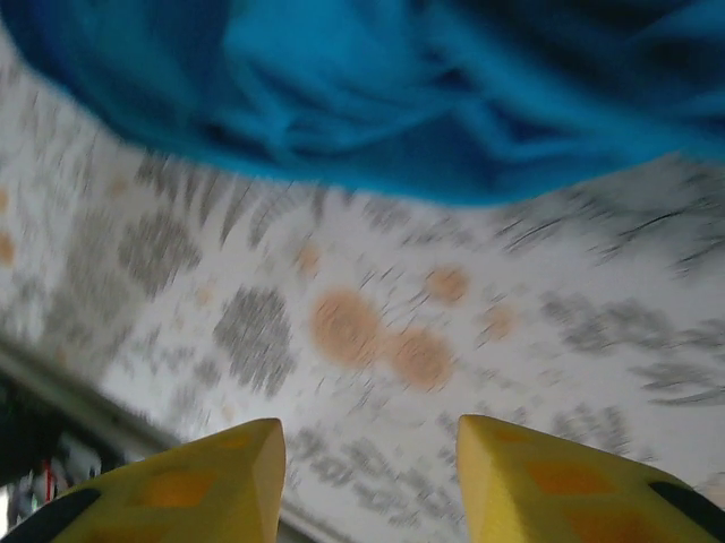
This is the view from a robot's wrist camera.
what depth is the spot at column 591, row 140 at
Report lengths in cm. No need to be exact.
15
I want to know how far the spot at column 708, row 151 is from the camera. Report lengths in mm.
142
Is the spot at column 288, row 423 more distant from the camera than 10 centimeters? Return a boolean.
true
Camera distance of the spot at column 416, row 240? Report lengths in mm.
200
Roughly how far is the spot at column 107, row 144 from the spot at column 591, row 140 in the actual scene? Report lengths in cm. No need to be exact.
28
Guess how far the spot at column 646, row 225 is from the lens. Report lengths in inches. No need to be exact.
6
